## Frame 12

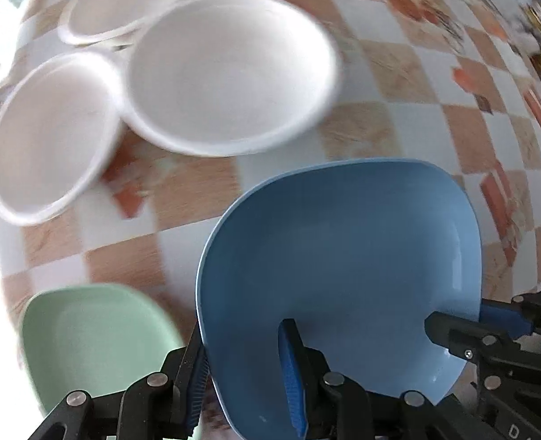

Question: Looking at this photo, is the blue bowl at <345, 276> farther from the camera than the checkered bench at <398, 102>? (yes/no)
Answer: no

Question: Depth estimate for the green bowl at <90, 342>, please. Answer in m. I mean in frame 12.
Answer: 0.125 metres

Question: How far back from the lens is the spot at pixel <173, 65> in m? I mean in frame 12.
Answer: 0.143 metres

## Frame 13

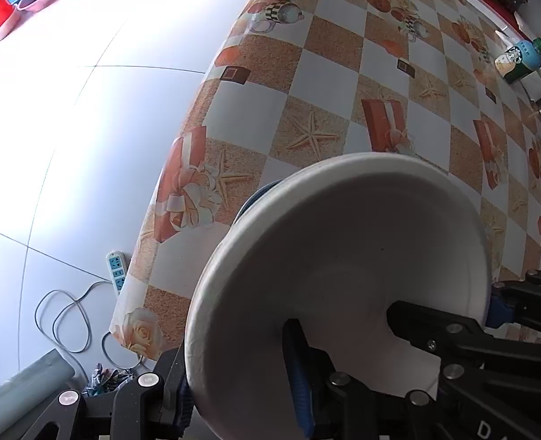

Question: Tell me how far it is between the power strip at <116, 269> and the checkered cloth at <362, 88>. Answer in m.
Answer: 0.798 metres

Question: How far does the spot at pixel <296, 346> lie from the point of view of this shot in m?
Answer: 0.093 metres

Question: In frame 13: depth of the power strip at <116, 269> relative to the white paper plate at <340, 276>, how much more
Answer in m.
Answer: 0.611 metres

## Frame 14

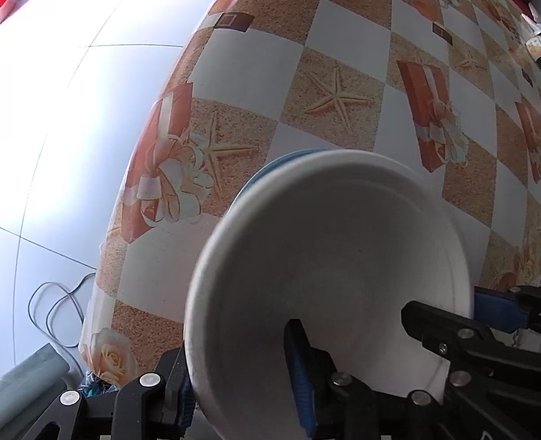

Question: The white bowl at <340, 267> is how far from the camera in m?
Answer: 0.121 metres

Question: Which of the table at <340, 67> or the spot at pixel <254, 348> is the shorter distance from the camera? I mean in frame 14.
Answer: the spot at pixel <254, 348>

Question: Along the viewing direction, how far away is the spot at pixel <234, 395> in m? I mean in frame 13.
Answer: 0.092 metres

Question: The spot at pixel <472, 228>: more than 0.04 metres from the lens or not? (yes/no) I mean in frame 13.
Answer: yes

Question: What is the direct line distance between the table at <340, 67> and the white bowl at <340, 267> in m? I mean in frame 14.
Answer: 0.140 metres

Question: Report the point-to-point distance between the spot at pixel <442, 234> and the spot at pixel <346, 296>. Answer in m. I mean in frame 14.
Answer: 0.055 metres

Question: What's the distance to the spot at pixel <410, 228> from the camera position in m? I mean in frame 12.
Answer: 0.120 metres

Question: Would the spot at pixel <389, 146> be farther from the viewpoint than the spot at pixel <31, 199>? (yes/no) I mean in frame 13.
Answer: no

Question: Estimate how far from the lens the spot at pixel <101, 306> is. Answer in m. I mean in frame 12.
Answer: 0.128 metres

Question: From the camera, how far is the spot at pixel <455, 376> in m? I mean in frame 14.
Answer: 0.062 metres

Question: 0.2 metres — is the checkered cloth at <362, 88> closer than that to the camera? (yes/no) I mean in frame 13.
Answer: no

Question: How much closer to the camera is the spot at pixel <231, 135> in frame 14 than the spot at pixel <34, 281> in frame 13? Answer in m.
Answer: 0.522 metres

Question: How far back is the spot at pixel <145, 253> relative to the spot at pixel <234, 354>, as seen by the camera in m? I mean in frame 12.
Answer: 0.028 metres

